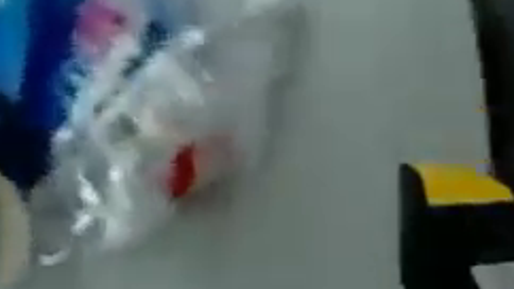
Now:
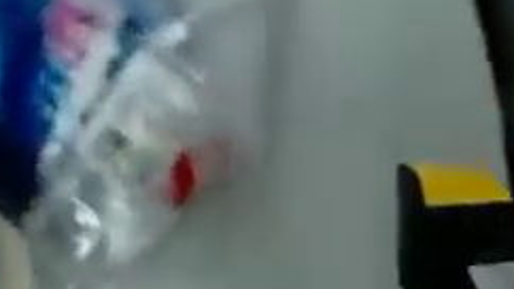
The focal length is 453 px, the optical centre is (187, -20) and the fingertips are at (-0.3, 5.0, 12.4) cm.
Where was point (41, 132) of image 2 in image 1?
[56, 119]
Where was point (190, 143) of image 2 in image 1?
[193, 136]
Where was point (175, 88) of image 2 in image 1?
[186, 86]
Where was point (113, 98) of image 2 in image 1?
[128, 92]
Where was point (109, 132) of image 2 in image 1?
[121, 120]
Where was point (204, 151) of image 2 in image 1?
[207, 147]
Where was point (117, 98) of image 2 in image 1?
[132, 92]
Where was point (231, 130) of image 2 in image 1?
[234, 127]
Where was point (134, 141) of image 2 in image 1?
[143, 130]
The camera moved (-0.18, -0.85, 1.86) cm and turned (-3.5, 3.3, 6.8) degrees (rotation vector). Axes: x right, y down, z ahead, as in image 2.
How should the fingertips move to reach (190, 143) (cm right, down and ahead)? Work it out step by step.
In image 1: (193, 136)
Lens distortion: small
Corrected for the turn = (193, 136) rotated by (3.5, -3.3, -6.8) degrees = (184, 105)
Parallax in y = 105 − 143 = -38 px
Pixels from centre = 105 − (-20) = 125 px
Depth = (focal length × move down − pixels from centre × move ahead) ÷ parallax = (453 × (-0.85) − 125 × 1.86) ÷ (-38) = (-385.05 − 232.5) ÷ (-38) = -617.55 ÷ (-38) = 16.3 cm
Right of the camera ≈ 0.1 cm
Down from the camera ≈ 6.1 cm
Offset = (right, down, depth) − fingertips = (0.1, 6.1, 16.3) − (-0.3, 5.0, 12.4) = (0.4, 1.1, 3.9) cm
Would the fingertips close on that exact spot? no
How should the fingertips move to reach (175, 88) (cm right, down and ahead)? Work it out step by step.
In image 1: (186, 86)
Lens distortion: small
Corrected for the turn = (186, 86) rotated by (3.5, -3.3, -6.8) degrees = (171, 58)
Parallax in y = 58 − 88 = -30 px
Pixels from centre = 58 − (-20) = 78 px
Depth = (focal length × move down − pixels from centre × move ahead) ÷ parallax = (453 × (-0.85) − 78 × 1.86) ÷ (-30) = (-385.05 − 145.08) ÷ (-30) = -530.13 ÷ (-30) = 17.7 cm
Right of the camera = (x − centre x) × depth ÷ focal length = (175 − 187) × 17.7 ÷ 453 = -0.5 cm
Down from the camera = (y − centre y) × depth ÷ focal length = (88 − (-20)) × 17.7 ÷ 453 = 4.2 cm
Offset = (right, down, depth) − fingertips = (-0.5, 4.2, 17.7) − (-0.3, 5.0, 12.4) = (-0.2, -0.8, 5.3) cm
Would the fingertips close on that exact spot? no
